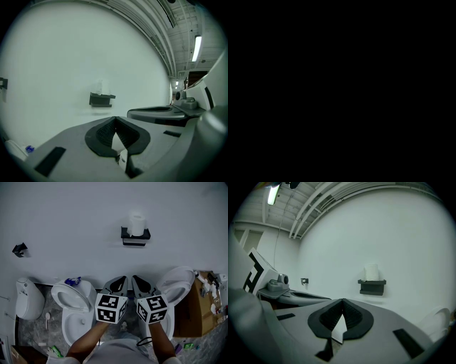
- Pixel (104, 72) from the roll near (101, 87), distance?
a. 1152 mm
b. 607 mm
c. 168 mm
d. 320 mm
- c
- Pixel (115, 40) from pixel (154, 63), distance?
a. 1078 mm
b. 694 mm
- a
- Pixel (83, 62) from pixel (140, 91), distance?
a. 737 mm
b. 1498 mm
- a
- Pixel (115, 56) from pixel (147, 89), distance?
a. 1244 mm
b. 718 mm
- b
